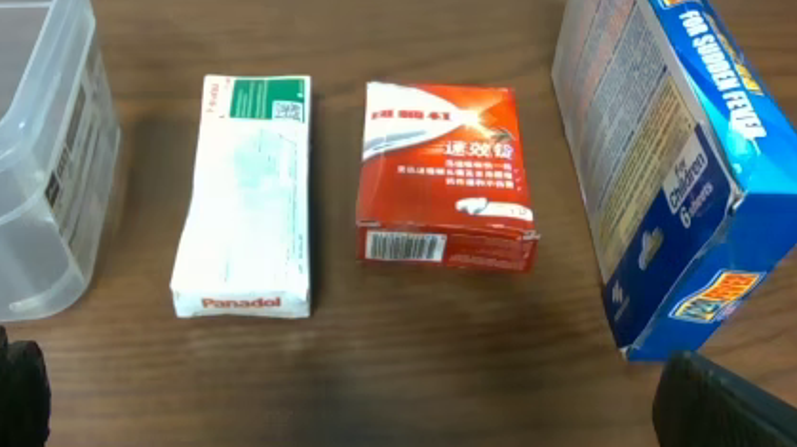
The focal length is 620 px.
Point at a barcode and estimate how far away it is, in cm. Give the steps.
Pixel: (390, 244)
Endpoints: (366, 245), (444, 248)
Size in pixels = √((444 − 366)² + (248 − 245)²) = 78 px
Actual size ≈ 3.1 cm
Depth = focal length × actual size / size in pixels = 620 × 3.1 / 78 = 24.6 cm
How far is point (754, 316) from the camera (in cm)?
24.6
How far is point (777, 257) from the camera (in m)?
0.18
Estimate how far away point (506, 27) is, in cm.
37.1
